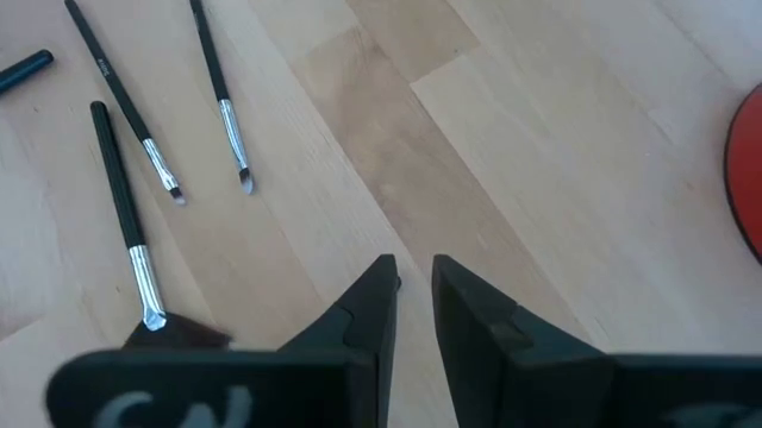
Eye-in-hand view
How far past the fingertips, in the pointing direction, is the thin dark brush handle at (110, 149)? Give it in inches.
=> Roughly 3.8 in ahead of the tips.
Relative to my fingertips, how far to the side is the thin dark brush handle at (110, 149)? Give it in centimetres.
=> About 14.9 cm left, I think.
